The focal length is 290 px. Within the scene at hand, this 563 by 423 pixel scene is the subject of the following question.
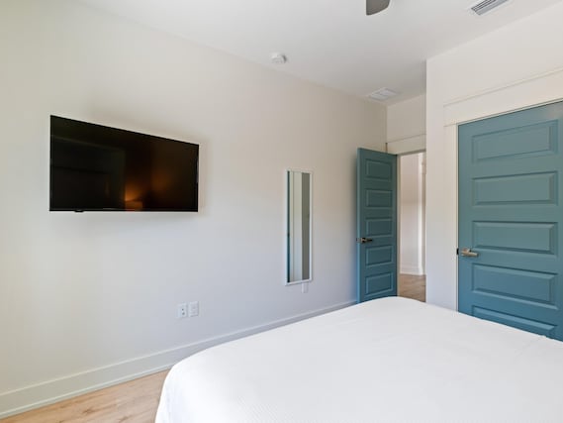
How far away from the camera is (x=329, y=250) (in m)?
3.41

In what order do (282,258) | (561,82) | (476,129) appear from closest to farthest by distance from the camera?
1. (561,82)
2. (476,129)
3. (282,258)

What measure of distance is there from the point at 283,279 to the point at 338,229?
0.96 meters

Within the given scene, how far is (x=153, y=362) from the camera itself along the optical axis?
232cm

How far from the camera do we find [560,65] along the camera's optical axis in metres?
1.96

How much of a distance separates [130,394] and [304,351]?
1.57 m

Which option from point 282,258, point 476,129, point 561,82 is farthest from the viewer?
point 282,258

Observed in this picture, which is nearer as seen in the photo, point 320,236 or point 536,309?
point 536,309

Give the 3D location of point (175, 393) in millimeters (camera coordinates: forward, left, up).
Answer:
(1069, 380, -658)

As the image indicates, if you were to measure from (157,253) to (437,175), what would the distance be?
8.32ft

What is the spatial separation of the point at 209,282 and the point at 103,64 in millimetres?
1841

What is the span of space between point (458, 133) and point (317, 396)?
2.52 meters

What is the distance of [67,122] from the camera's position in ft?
5.96

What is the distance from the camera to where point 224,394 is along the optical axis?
0.93 meters

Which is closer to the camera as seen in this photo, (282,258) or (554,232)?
(554,232)

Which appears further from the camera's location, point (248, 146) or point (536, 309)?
point (248, 146)

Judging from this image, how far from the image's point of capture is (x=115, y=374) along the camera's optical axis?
2.16 m

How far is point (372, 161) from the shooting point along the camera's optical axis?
3.62 meters

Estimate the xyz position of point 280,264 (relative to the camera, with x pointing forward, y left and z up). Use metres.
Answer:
(3.01, 0.01, -0.55)

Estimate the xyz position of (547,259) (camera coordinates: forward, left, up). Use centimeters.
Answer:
(201, -191, -34)

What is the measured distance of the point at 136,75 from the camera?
7.41ft

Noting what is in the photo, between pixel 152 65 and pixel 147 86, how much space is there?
0.58 feet

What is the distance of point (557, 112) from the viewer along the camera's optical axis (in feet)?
6.45
